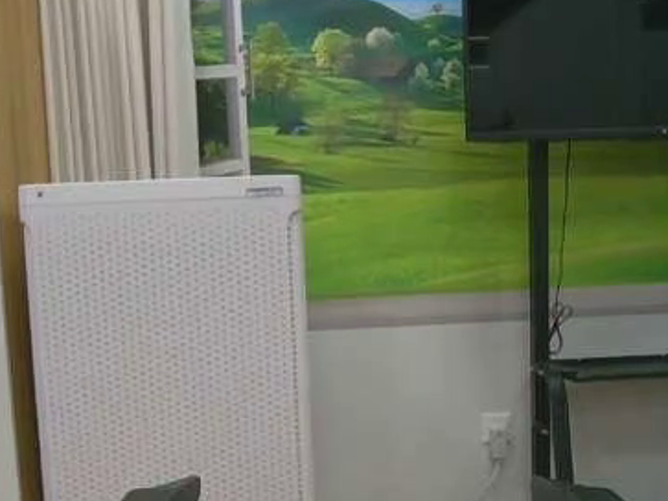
What's the camera depth reading for the spot at x=45, y=334? Roughly is fine. Say it as you would aloud.
one hundred forty-four centimetres
the spot at x=604, y=210 further from lens than the spot at x=41, y=498
yep
Between the spot at x=547, y=293 and the spot at x=195, y=404, which is further from where the shot was taken?
the spot at x=547, y=293
